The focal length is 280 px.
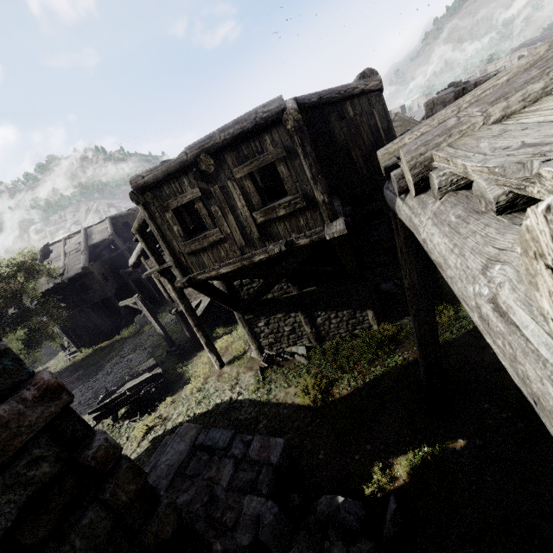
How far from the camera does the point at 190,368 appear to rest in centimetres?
1414

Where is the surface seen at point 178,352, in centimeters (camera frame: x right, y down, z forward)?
(-552, 430, 1555)

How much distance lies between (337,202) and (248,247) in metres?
2.89

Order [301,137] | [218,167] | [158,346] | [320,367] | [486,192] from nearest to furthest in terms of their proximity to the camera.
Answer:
[486,192], [301,137], [218,167], [320,367], [158,346]

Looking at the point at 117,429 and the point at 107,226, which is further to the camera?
the point at 107,226

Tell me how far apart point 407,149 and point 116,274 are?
31.1 m

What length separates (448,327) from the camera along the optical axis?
29.2 ft

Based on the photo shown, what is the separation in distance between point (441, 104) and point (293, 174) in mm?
11938

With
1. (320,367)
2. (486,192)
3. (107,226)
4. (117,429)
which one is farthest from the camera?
(107,226)

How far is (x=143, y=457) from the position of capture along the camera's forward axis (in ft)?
31.5

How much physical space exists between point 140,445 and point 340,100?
44.0ft

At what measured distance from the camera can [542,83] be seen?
6.56 feet

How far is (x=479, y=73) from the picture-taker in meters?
55.0

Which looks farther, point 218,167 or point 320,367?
point 320,367

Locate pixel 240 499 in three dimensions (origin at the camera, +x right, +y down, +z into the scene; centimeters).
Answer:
(-73, 455, 563)

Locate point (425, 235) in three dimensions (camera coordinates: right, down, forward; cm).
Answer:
(114, -32, 212)

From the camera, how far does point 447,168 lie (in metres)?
1.95

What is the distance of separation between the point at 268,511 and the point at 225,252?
5806 millimetres

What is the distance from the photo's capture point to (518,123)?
1.72 m

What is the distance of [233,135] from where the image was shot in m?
6.35

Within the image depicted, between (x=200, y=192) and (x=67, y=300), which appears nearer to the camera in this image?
(x=200, y=192)

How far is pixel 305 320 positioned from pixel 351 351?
201 cm

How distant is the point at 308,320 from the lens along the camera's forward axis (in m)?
10.7
